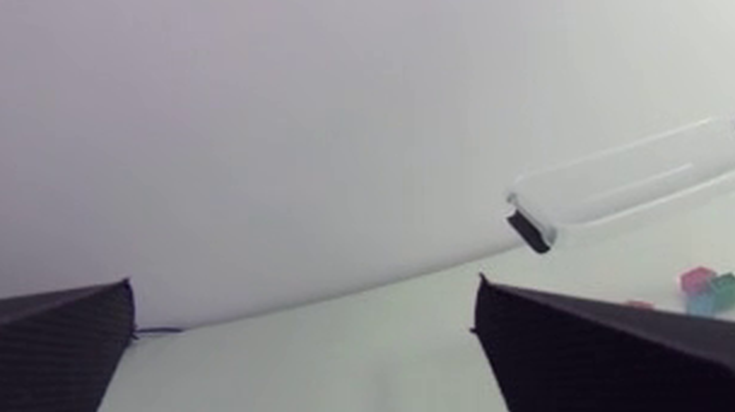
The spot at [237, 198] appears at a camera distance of 79.2 cm.
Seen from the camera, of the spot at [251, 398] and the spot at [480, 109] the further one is the spot at [480, 109].
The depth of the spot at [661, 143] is 52.8 cm.
